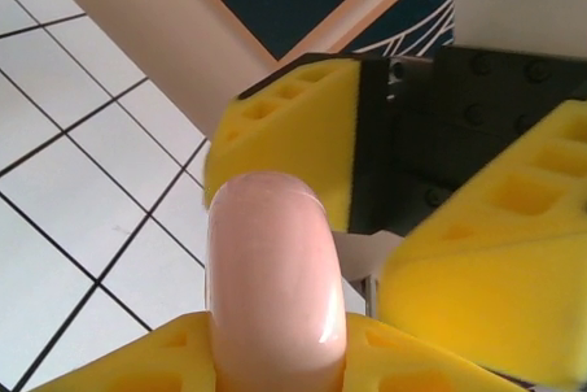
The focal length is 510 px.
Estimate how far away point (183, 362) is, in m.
0.08
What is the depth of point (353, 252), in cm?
73.6
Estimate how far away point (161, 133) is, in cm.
55.3
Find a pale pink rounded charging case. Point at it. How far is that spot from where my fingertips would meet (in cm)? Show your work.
Where the fingertips would meet: at (277, 342), depth ~ 9.4 cm
Pale pink rounded charging case: at (272, 245), depth ~ 7.3 cm
Forward = object depth - fingertip depth = 7.3 - 9.4 = -2.1 cm
Right of the fingertips ~ -0.1 cm
Down from the fingertips ~ -2.1 cm
Straight-line distance = sqrt(forward**2 + right**2 + down**2) = sqrt((-2.1)**2 + (-0.1)**2 + (-2.1)**2) = 3.0 cm
